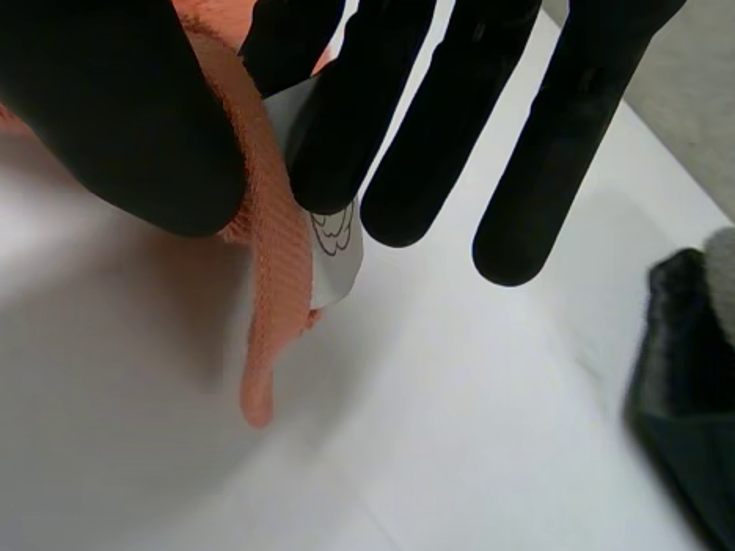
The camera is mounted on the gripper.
(1) the depth at the surface at x=371, y=129? Give it in cm. Roughly is fine. Write numbers in words.
Solution: Thirteen centimetres.
(2) Compare the depth of the surface at x=702, y=2 and the surface at x=639, y=250. Which is farther?
Solution: The surface at x=702, y=2.
(3) Please compute the straight-line distance between the surface at x=555, y=476 and the surface at x=530, y=386. Give it in cm. Roughly is fine. Write numbers in words.
Solution: Four centimetres.
(4) Range to the surface at x=440, y=383? Give it in cm. Roughly is fine. Write numbers in words.
Solution: Twenty-four centimetres.
(5) Please estimate how far the surface at x=702, y=2 lies from the surface at x=371, y=129. Give it in cm. Roughly is fine. Write numbers in words.
Solution: Fifty-six centimetres.
(6) How far is the surface at x=552, y=435 from the surface at x=440, y=383? Give it in cm. Roughly is fine. Write numbers in words.
Solution: Six centimetres.
(7) Estimate depth: the surface at x=552, y=435. Give it in cm. Roughly is fine. Write numbers in words.
Solution: Twenty-seven centimetres.
